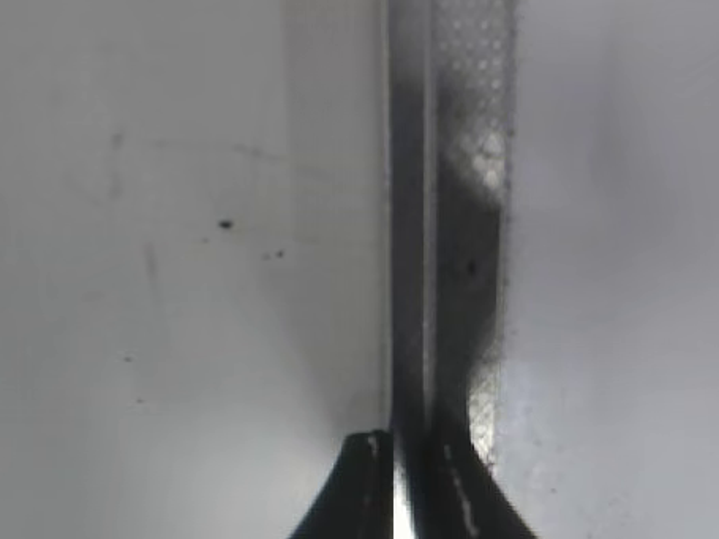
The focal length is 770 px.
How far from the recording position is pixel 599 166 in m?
0.110

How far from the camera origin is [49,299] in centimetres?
12.0

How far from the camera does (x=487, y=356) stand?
0.120 metres

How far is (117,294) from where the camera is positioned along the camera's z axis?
12.0 cm

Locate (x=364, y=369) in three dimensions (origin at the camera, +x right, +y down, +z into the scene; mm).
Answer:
(1, 16, 123)

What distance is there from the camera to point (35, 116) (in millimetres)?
111

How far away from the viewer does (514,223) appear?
0.113 metres

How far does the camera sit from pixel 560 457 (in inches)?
4.93

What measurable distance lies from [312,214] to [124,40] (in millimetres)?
34

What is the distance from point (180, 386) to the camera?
0.125m

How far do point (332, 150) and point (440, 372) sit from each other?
0.125 ft

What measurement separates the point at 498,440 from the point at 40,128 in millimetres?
83

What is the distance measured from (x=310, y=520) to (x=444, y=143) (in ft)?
0.178

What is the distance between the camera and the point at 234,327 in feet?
0.397

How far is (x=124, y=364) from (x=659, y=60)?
3.57 inches

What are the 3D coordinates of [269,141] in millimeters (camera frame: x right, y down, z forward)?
(-13, -18, 112)

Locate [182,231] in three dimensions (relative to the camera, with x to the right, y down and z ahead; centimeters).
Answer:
(-2.6, -0.6, 11.6)

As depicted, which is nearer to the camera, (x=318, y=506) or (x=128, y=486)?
(x=318, y=506)

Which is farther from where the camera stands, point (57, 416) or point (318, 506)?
point (57, 416)

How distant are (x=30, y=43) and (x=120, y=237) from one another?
0.029 meters
